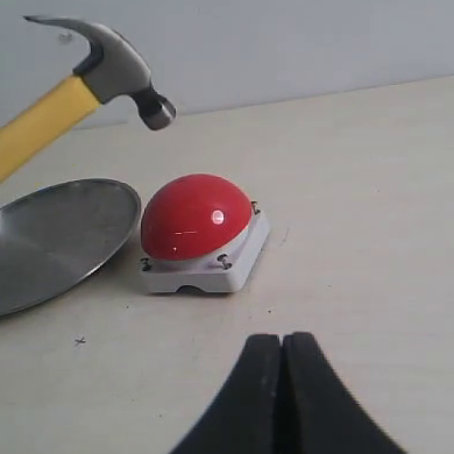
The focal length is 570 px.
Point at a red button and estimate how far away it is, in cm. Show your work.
Location: (198, 212)
Edge pixels: (141, 226), (250, 204)
Size in pixels = sqrt((250 - 141)^2 + (226 - 204)^2) = 111 px
True size ≈ 8.7 cm
Depth = focal length * true size / size in pixels = 570 * 8.7 / 111 = 44.7 cm
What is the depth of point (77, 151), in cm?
76.1
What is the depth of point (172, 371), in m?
0.394
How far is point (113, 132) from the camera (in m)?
0.787
